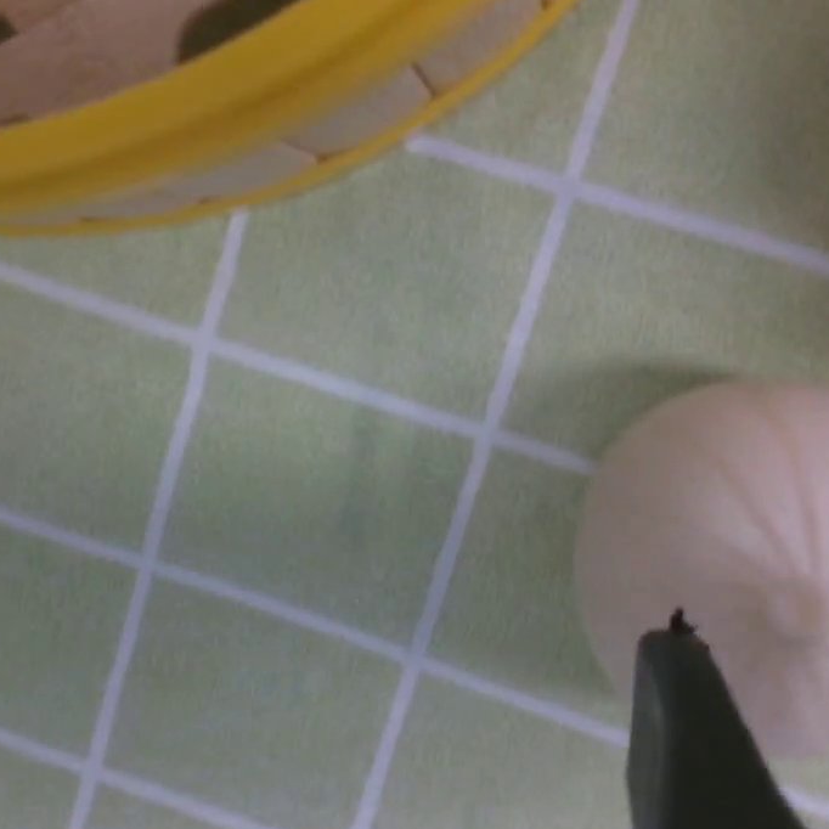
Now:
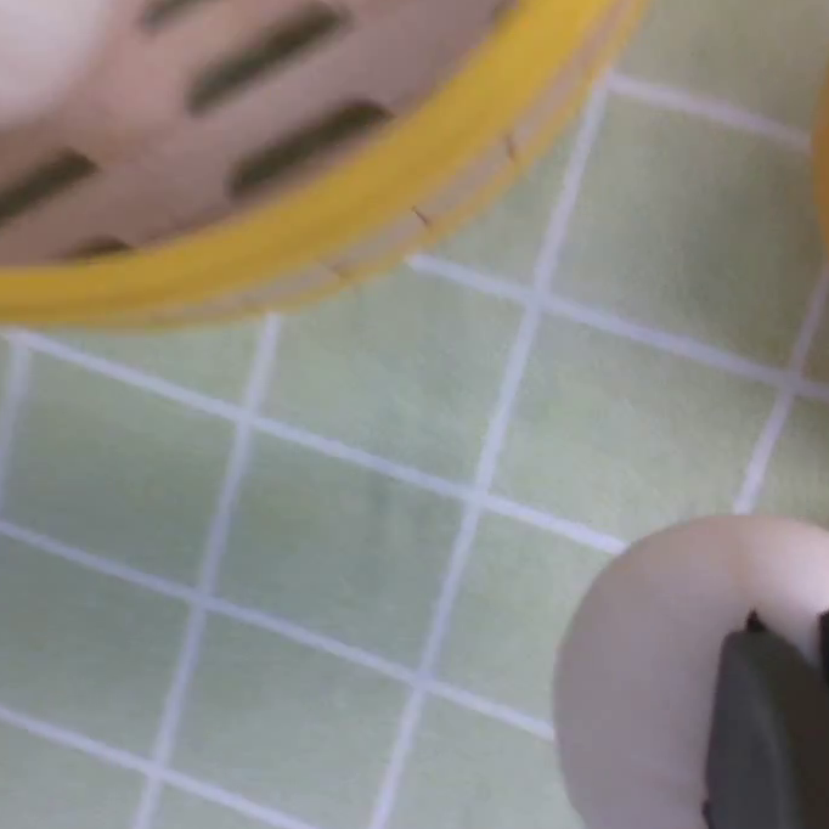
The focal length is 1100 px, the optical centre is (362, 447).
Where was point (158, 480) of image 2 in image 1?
[94, 418]
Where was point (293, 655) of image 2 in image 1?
[262, 632]
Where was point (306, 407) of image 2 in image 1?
[277, 326]
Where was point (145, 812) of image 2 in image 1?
[84, 821]
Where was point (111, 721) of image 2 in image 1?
[41, 712]
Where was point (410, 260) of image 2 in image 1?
[409, 142]
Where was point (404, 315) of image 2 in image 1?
[398, 207]
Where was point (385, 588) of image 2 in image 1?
[375, 550]
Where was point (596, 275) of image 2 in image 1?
[642, 153]
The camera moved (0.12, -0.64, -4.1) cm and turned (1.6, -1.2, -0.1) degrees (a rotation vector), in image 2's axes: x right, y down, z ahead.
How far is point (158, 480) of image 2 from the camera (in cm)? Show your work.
Match in image 1: (94, 418)
Lens distortion: small
Without the rotation = (94, 418) rotated by (-1.6, 1.2, 0.1) degrees = (118, 448)
Shift in x = 118 − 158 = -40 px
Pixels from centre = 118 − 362 = -244 px
Depth = (focal length × move right − pixels from centre × move ahead) / shift = (1100 × 0.12 − (-244) × (-4.1)) / (-40) = (132 − 1000.4) / (-40) = -868.4 / (-40) = 21.7 cm
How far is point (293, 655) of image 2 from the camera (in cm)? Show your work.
Match in image 1: (262, 632)
Lens distortion: small
Without the rotation = (262, 632) rotated by (-1.6, 1.2, 0.1) degrees = (284, 663)
Shift in x = 284 − 293 = -9 px, too small to triangulate
Estimated depth ≈ 22.3 cm
